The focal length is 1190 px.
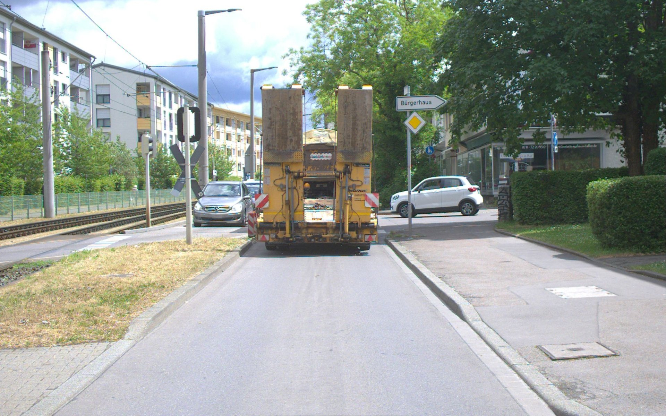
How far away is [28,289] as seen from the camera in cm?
1660

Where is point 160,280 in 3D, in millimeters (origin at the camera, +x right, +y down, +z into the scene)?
(-2470, 1112, 17206)

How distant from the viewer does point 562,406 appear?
7979mm

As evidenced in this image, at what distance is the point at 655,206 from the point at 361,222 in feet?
21.8

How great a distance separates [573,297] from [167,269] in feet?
24.6

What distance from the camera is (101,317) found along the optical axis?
40.5ft

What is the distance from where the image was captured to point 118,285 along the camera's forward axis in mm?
16379

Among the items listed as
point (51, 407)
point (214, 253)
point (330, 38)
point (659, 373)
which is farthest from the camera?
point (330, 38)

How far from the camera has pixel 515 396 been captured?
8482 mm

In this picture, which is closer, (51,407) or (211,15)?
(51,407)

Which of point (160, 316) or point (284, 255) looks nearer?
point (160, 316)

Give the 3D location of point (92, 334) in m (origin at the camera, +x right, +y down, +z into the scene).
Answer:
(-2.26, 1.23, 11.25)

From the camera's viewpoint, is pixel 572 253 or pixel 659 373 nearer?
pixel 659 373

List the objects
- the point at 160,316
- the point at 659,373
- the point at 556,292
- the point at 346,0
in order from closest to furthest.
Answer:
1. the point at 659,373
2. the point at 160,316
3. the point at 556,292
4. the point at 346,0

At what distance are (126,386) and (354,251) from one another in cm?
1643

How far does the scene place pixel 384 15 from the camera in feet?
177

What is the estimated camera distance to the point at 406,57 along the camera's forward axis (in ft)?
180

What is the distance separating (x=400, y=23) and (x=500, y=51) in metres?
25.8

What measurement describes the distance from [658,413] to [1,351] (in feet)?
19.5

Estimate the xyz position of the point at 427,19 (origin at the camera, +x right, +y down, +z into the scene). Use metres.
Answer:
(4.86, -9.16, 59.53)

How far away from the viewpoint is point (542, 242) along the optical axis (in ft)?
81.1

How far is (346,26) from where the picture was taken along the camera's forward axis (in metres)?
60.3

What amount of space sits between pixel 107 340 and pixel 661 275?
818cm
